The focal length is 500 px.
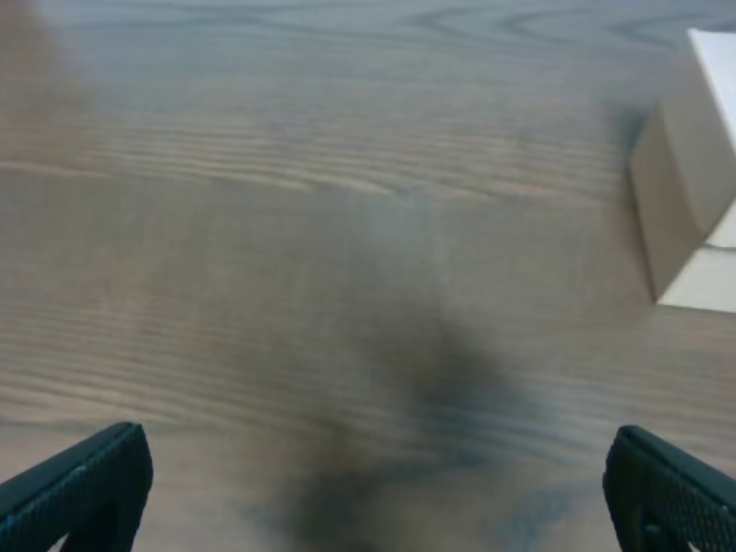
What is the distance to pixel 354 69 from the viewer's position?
45.8 cm

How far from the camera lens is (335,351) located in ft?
0.94

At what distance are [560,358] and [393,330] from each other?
3.78 inches

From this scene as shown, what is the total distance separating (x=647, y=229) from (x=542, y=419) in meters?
0.15

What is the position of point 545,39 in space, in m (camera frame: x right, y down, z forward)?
(0.171, -0.229, 0.477)

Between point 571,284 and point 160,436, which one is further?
point 571,284

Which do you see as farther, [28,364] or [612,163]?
[612,163]

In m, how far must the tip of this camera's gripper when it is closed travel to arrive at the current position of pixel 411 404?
0.18

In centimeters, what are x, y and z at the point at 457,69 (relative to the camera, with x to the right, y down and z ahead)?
(8.2, -18.8, 45.1)

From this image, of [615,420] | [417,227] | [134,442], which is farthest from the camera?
[417,227]

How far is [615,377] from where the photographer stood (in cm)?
27.1

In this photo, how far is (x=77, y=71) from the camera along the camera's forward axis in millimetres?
477

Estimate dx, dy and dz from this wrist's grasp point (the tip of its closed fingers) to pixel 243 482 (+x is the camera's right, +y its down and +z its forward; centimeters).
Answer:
(-6.2, 6.9, 15.2)

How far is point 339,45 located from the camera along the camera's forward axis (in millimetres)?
485

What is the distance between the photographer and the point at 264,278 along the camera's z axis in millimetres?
322

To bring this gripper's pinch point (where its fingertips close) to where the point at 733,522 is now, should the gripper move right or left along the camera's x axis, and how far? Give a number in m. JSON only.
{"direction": "right", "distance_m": 0.046}

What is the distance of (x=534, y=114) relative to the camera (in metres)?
0.41

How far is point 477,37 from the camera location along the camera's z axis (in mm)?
484

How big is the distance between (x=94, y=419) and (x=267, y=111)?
0.906 ft

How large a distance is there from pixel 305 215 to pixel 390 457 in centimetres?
17.7

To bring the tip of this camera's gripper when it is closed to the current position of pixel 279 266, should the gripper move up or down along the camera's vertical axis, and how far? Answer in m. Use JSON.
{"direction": "up", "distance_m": 0.040}

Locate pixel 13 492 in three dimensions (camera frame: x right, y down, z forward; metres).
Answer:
(-0.047, 0.029, 0.066)

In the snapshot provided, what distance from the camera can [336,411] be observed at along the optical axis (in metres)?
0.27

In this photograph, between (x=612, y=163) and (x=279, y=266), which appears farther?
(x=612, y=163)

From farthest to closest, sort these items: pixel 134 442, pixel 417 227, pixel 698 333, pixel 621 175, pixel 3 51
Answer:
pixel 3 51 > pixel 621 175 > pixel 417 227 > pixel 698 333 > pixel 134 442

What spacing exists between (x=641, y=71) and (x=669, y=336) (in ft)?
0.91
